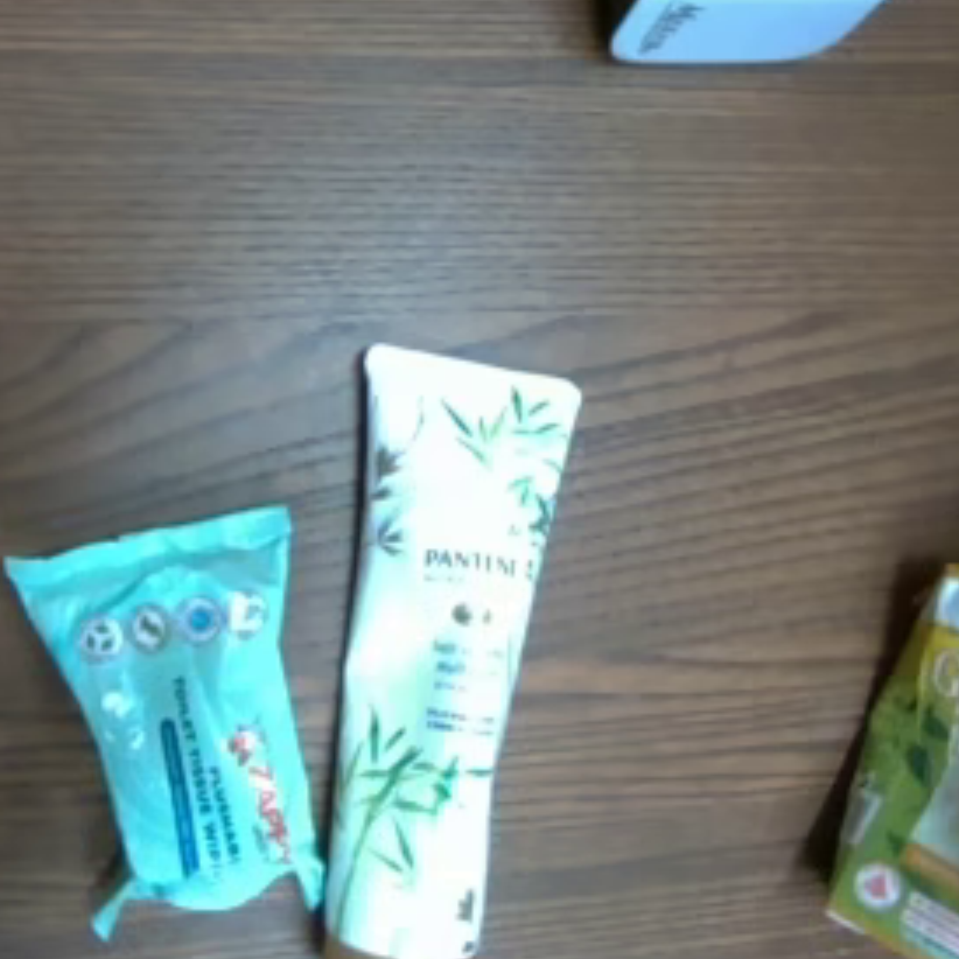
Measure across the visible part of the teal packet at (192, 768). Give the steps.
Physical size ≈ 11.5 cm
Opposite edges: (146, 535), (221, 909)
Apparent size = √((221 - 146)² + (909 - 535)²) = 381 px
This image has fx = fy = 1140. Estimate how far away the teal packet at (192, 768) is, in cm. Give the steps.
Distance from the camera = focal length · physical size / apparent size = 1140 · 11.5 / 381 = 34.4 cm
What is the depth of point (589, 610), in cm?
40.2
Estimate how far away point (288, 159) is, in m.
0.385
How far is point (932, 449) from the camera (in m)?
0.433
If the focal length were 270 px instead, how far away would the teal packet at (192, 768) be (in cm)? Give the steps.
Distance from the camera = focal length · physical size / apparent size = 270 · 11.5 / 381 = 8.1 cm
